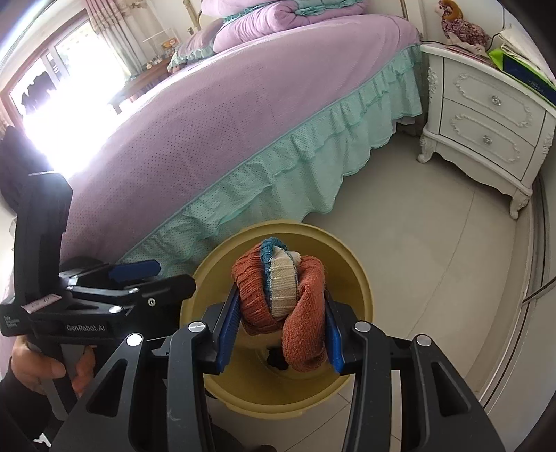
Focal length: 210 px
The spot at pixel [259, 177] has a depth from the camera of 0.37 m.
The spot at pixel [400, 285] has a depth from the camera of 0.48 m.
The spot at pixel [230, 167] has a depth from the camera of 0.33 m.
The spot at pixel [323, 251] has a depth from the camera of 0.34 m.
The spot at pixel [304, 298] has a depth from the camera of 0.09 m.
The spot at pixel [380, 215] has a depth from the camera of 0.61 m.
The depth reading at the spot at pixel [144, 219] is 0.28 m.
